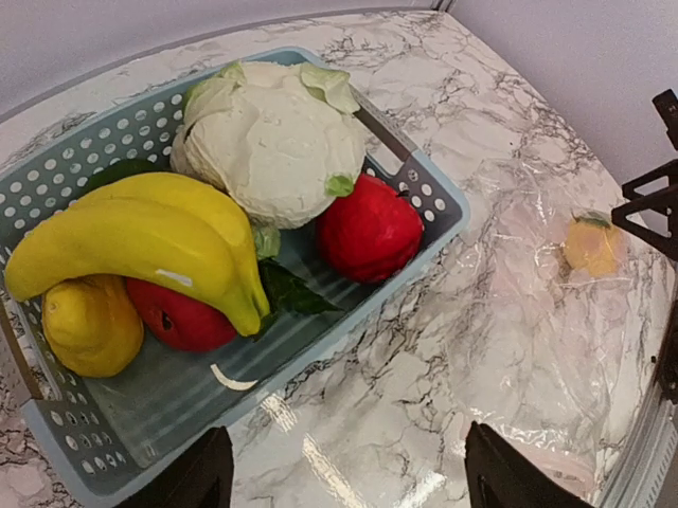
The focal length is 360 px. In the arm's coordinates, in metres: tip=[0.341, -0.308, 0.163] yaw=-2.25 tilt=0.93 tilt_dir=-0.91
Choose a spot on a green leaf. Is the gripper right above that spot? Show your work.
Green leaf: at (337, 185)
Going straight down, the gripper lands at: (286, 438)
Error right in the image ~ 0.008 m
Error up in the image ~ 0.133 m
Image right, in the arm's axes = (cos(yaw), sin(yaw)) = (cos(-2.25), sin(-2.25)) = (-0.628, -0.778)
Image up, in the arm's axes = (-sin(yaw), cos(yaw)) = (0.778, -0.628)
Move = error right * image right + error up * image up = 0.008 * (-0.628, -0.778) + 0.133 * (0.778, -0.628) = (0.098, -0.090) m
New position = tip + move = (0.341, -0.308) + (0.098, -0.090) = (0.439, -0.398) m
Distance to move = sqrt(0.098**2 + (-0.090)**2) = 0.133 m
Lined up (within 0.02 m)? 0.133 >= 0.02, so no
